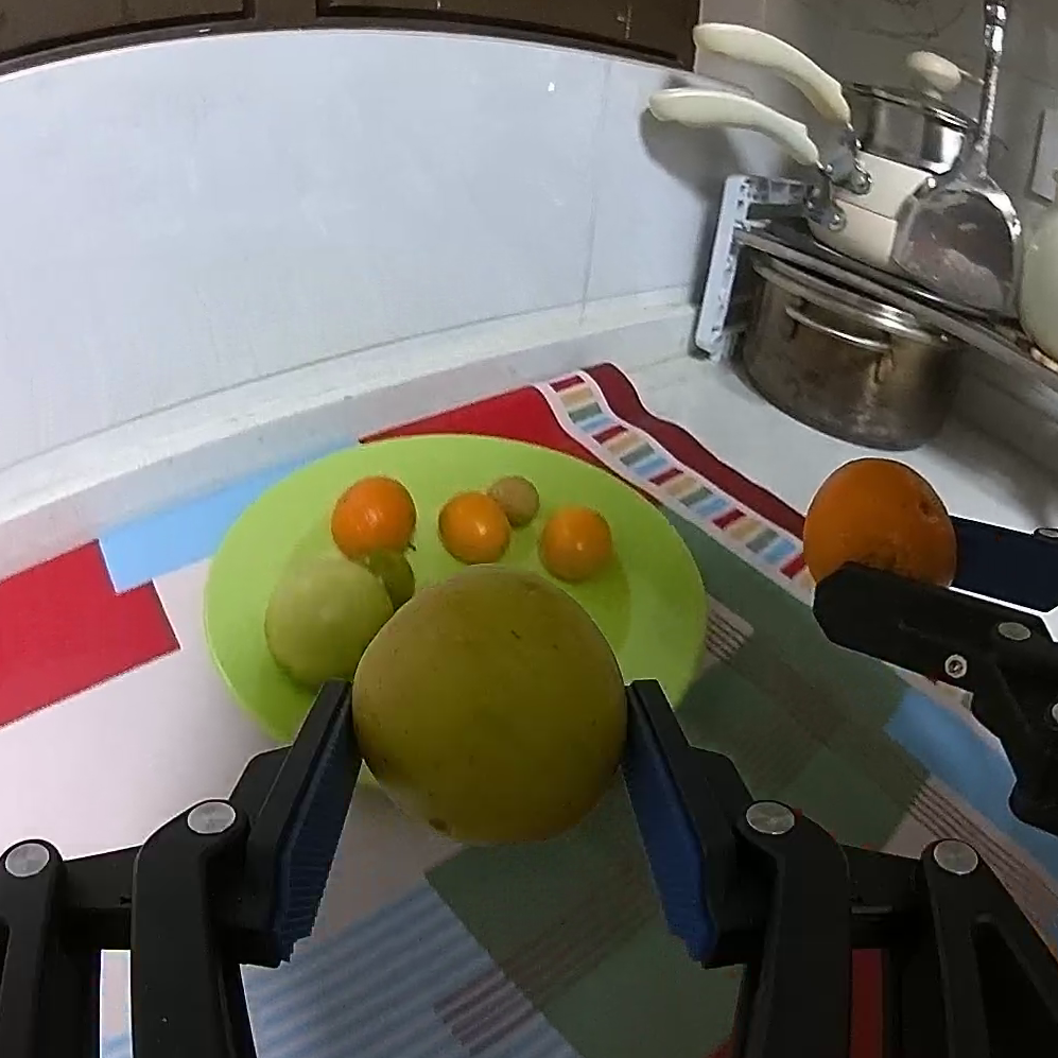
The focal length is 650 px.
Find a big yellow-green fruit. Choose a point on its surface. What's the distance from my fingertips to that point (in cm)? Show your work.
Where the fingertips would meet: at (488, 696), depth ≈ 13.1 cm
Big yellow-green fruit: at (487, 695), depth ≈ 9.6 cm
Forward = object depth − fingertip depth = 9.6 − 13.1 = -3.5 cm
Right of the fingertips ≈ 0.0 cm
Down from the fingertips ≈ -0.9 cm
Distance = √(forward² + right² + down²) = √((-3.5)² + 0.0² + (-0.9)²) = 3.6 cm
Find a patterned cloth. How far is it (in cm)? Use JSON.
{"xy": [482, 1016], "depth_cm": 15.7}
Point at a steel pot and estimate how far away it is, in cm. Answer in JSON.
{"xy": [859, 369], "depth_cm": 41.2}
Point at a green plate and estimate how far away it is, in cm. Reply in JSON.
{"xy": [646, 604], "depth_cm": 28.4}
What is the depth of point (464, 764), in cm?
9.5
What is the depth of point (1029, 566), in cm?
12.3
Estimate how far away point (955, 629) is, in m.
0.101
